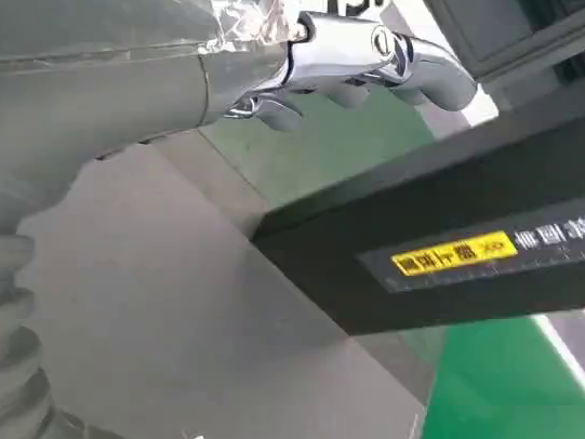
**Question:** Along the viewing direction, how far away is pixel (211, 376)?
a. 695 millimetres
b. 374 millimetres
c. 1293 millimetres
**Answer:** b

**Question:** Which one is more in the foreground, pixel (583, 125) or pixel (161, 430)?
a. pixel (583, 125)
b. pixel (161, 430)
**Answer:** a

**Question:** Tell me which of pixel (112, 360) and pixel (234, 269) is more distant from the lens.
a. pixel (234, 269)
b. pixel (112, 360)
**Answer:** a

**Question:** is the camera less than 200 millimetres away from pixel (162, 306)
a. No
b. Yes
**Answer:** a

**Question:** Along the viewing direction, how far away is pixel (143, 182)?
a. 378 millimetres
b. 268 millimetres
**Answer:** a

